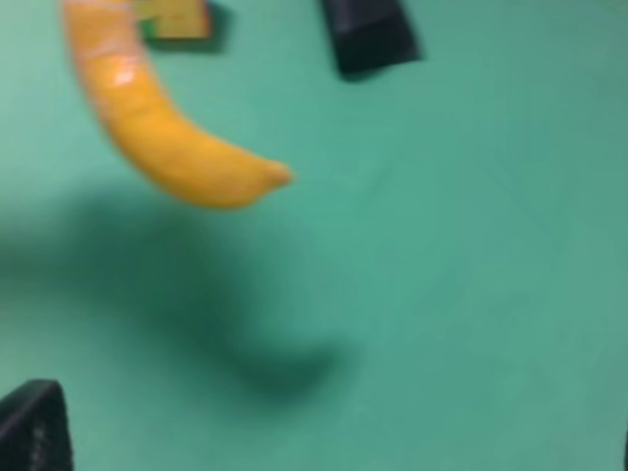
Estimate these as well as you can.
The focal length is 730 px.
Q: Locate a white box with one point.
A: I can't tell, because I don't see any white box.
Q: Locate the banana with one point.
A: [139, 112]
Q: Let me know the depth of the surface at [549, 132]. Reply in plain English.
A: Looking through the camera, the surface at [549, 132] is about 511 millimetres away.
